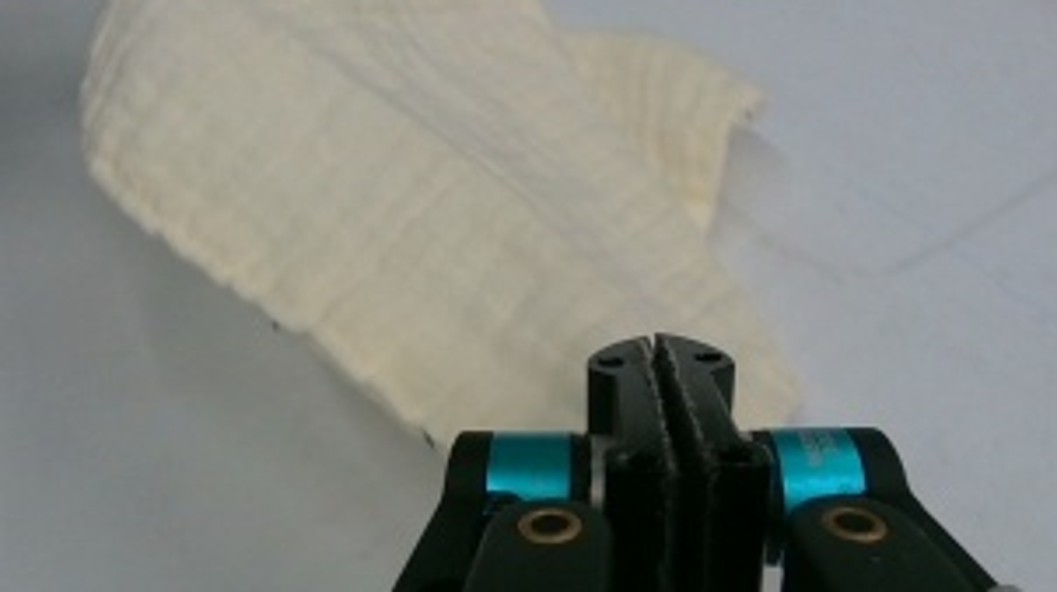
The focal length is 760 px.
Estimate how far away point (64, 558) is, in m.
0.172
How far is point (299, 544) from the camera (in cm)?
17.0
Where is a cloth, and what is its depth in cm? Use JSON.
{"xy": [421, 166], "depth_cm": 16.2}
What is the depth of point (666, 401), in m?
0.099
